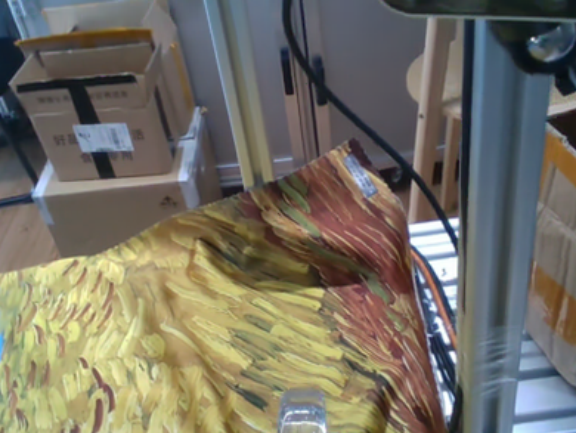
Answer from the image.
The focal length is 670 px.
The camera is 0.440 m above the table.
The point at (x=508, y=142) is 0.284 m above the table.
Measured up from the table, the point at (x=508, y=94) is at 0.307 m.
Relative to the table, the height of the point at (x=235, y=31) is 0.242 m.
